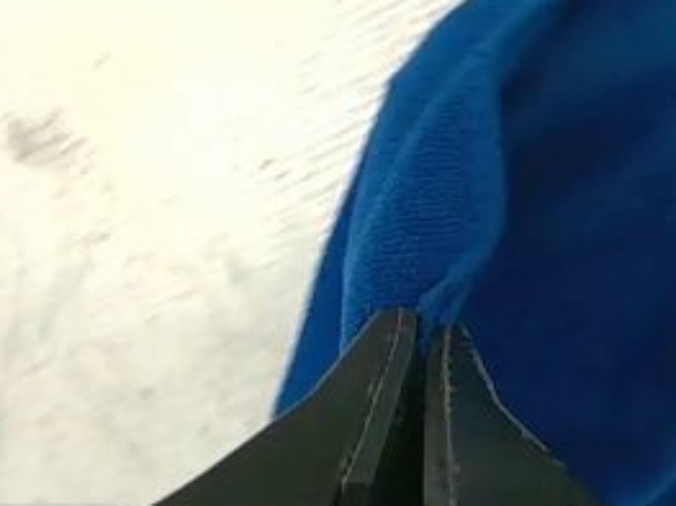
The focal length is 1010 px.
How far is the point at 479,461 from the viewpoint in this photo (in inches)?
3.52

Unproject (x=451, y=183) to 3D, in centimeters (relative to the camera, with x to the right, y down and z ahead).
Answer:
(2.1, -1.3, 18.1)

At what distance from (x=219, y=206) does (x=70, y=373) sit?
0.190 ft

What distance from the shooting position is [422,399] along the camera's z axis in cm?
11.2

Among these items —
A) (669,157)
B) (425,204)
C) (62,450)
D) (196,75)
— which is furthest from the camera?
(62,450)

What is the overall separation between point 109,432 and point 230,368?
36 millimetres

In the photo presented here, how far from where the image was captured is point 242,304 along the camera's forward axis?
0.247 m

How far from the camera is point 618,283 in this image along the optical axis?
0.733 ft

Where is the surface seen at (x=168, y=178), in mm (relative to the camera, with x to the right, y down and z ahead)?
(-40, -18, 246)

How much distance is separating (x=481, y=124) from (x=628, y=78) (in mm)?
49

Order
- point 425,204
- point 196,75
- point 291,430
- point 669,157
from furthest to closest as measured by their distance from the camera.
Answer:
point 196,75
point 669,157
point 425,204
point 291,430

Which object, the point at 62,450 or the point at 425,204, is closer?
the point at 425,204

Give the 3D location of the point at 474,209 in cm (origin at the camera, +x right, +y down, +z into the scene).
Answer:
(2.5, -0.8, 18.0)

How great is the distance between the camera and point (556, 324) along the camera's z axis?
0.227m

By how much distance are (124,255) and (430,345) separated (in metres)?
0.137

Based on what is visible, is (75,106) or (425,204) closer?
(425,204)

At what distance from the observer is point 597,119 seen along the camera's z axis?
8.58 inches

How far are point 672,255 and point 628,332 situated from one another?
2.0cm

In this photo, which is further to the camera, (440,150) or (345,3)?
(345,3)

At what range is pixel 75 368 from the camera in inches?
10.20

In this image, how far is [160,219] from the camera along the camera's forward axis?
248 mm

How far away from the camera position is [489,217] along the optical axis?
17.9cm

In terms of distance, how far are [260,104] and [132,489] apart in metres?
0.102
